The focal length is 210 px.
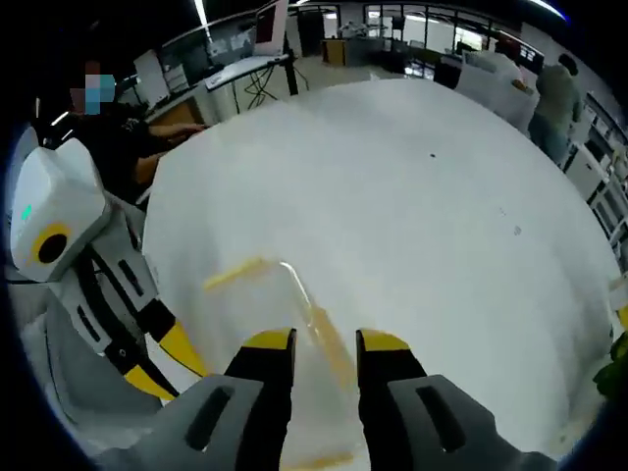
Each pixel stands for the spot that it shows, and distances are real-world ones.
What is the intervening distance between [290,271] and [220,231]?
0.434 feet

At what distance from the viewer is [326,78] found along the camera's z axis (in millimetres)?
2994

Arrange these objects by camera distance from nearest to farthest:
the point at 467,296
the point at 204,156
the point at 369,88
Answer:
the point at 467,296, the point at 204,156, the point at 369,88

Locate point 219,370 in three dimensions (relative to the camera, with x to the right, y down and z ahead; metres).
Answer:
(-0.114, 0.147, 0.178)

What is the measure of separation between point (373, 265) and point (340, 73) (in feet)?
15.058

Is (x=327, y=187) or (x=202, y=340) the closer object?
(x=202, y=340)

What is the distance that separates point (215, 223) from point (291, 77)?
748mm

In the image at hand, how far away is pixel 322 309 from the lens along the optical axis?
0.211m

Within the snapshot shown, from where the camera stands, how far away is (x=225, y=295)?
0.749 ft

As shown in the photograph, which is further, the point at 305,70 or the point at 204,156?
the point at 305,70

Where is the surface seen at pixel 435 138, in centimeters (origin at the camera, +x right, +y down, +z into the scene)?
(25.4, -22.4, 37.2)

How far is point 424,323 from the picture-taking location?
0.620 feet

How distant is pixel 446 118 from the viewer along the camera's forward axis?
0.438m

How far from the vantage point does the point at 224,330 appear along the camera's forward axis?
20.5cm

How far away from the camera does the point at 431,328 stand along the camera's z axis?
0.185 metres

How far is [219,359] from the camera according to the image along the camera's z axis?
0.609 feet

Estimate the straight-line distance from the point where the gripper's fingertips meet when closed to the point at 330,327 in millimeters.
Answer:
81

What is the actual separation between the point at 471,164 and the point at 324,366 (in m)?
0.435

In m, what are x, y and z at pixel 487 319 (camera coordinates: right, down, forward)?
(0.198, 0.096, 0.175)

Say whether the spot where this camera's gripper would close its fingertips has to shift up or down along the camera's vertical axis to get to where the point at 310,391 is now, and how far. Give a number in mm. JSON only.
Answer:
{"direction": "down", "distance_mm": 95}

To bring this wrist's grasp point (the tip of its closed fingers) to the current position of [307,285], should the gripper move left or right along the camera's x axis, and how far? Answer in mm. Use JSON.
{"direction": "left", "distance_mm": 26}

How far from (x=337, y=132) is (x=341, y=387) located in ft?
1.431

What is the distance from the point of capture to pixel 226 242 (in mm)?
270

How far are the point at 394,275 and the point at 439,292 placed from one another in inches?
2.28

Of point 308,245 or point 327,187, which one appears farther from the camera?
point 327,187

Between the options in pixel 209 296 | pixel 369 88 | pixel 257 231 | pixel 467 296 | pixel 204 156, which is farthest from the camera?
pixel 369 88

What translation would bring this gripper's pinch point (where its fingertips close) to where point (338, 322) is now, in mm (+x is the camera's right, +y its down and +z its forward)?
(6, 31, 75)
